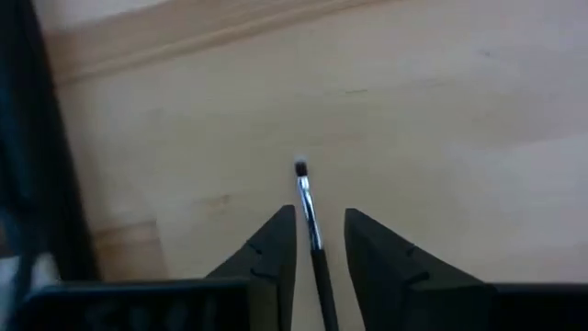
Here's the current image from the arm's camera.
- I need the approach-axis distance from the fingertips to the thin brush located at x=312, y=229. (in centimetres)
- 2.0 cm.
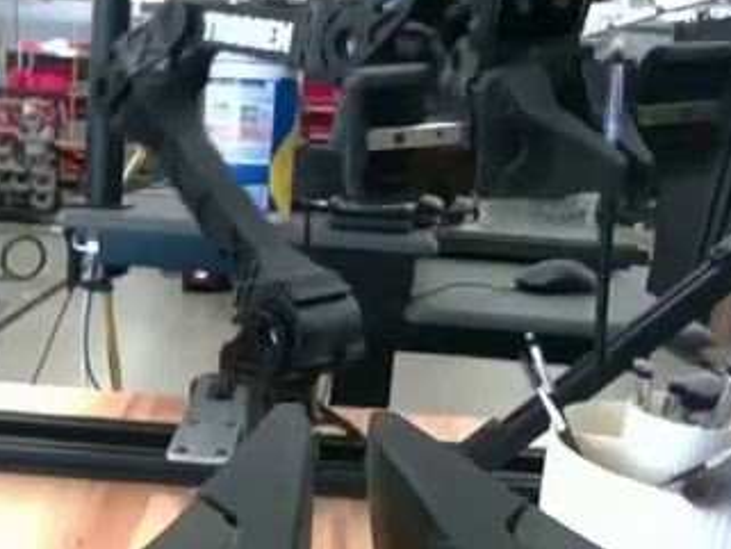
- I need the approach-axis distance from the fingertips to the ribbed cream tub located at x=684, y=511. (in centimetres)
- 23.0 cm.
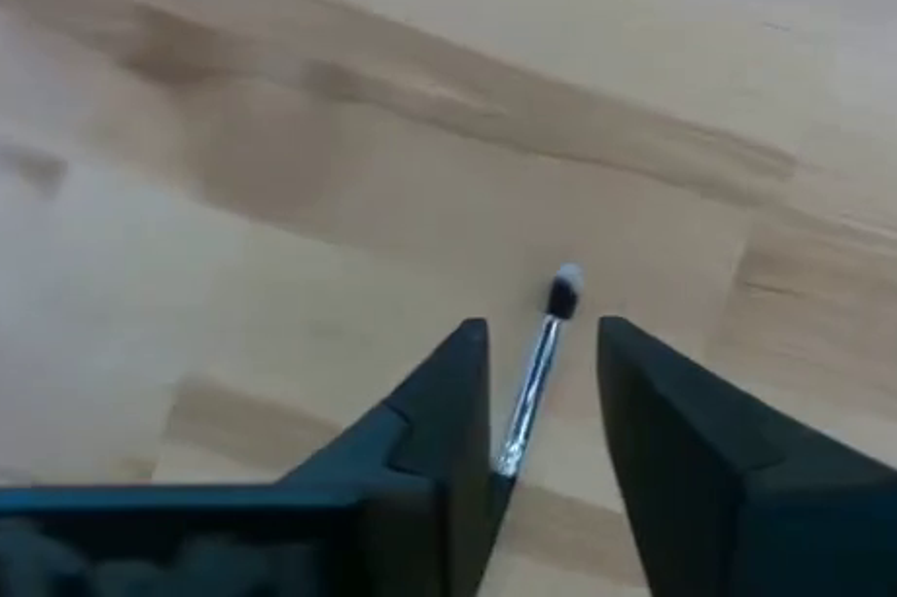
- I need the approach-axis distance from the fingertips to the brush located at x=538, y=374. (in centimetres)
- 4.7 cm.
